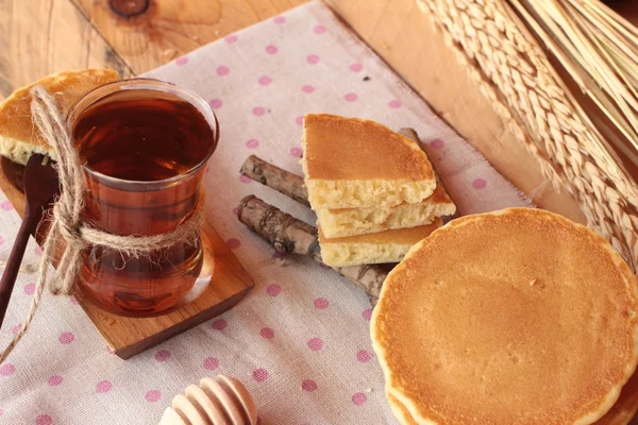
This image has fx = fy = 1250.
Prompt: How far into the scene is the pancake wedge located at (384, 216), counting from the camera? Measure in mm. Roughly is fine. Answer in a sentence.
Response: I'd estimate 546 mm.

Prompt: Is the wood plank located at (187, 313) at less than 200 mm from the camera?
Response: No.

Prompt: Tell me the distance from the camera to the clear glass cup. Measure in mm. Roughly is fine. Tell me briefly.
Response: 475 mm or so.

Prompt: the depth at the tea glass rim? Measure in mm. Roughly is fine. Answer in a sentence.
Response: It's roughly 496 mm from the lens.

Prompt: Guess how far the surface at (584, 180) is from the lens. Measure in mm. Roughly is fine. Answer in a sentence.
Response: It's roughly 560 mm from the lens.

